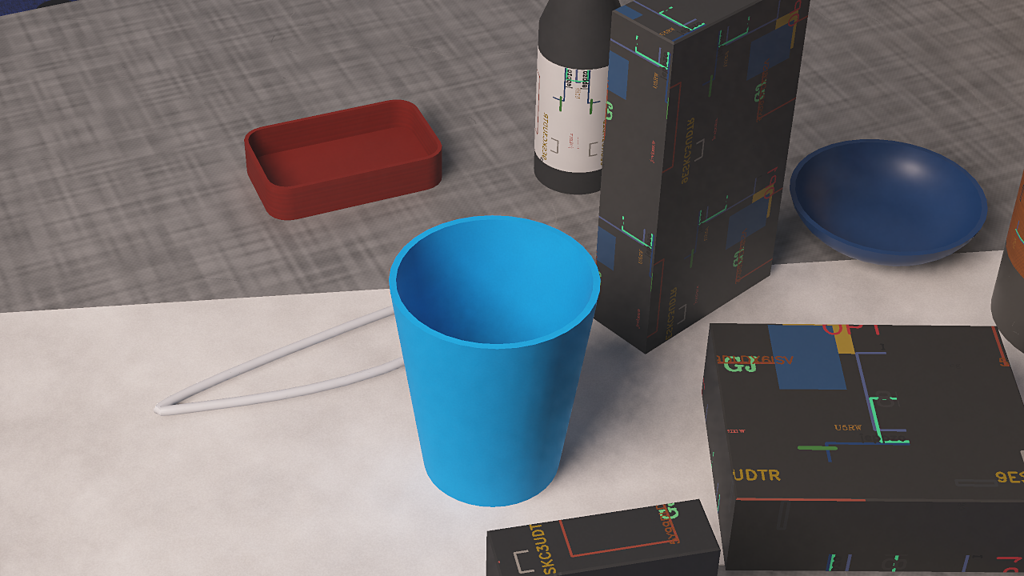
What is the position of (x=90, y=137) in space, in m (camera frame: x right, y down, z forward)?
(-0.240, -0.086, 1.000)

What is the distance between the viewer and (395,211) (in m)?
0.952

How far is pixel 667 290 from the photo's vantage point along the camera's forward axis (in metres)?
0.848

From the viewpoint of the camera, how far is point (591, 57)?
91.1 cm

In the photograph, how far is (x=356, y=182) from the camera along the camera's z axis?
94.5 centimetres

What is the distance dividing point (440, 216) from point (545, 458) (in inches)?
8.53

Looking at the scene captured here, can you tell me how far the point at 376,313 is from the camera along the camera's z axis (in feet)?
2.878

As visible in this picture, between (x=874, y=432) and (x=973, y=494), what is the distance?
0.166ft

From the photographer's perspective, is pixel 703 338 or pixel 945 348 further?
pixel 703 338

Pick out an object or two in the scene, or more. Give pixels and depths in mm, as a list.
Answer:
- box (865, 447): 753 mm
- tray (342, 159): 983 mm

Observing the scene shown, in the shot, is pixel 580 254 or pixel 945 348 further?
pixel 945 348

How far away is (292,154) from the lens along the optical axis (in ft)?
3.233

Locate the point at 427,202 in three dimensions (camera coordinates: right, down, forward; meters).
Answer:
(-0.046, -0.046, 0.958)

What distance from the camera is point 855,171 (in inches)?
38.11

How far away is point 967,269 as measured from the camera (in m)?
0.922

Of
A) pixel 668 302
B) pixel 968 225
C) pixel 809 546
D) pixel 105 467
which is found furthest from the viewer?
pixel 968 225

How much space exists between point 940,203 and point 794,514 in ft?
0.928

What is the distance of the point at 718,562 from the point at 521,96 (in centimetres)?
43.8
